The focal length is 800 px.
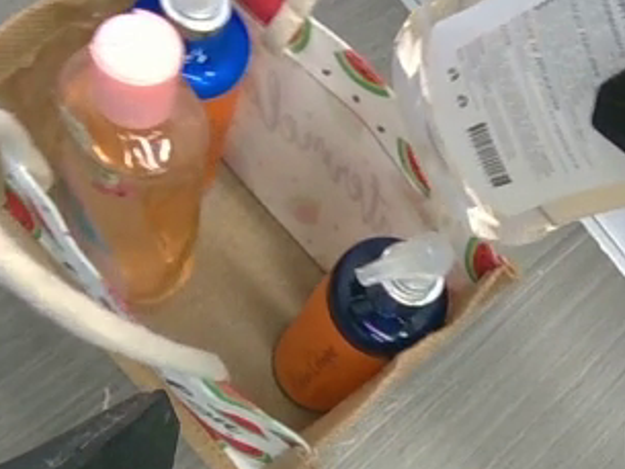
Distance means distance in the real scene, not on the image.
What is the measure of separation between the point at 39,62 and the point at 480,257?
8.07 inches

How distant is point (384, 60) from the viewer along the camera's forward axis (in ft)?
1.873

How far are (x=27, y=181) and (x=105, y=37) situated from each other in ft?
0.220

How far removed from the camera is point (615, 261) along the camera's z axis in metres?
0.558

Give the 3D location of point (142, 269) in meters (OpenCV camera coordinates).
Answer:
(-0.078, 0.017, 0.386)

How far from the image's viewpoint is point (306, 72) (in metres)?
0.404

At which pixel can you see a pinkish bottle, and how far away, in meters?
(134, 138), 0.310 meters

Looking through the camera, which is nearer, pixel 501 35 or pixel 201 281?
pixel 501 35

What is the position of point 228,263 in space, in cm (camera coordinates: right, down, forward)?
(-4.9, 1.8, 48.6)

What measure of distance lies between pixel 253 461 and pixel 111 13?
0.222 metres

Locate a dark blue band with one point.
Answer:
(353, 330)

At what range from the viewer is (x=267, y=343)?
0.472m

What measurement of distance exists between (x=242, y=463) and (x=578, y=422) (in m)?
0.223

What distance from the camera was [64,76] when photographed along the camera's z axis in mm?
313

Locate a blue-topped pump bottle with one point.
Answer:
(197, 29)

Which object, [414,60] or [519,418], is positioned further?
[519,418]

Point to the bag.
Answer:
[248, 453]

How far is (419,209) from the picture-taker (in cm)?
39.7

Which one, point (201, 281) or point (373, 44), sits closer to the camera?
point (201, 281)

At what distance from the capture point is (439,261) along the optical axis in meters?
0.313

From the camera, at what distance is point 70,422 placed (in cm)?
43.0
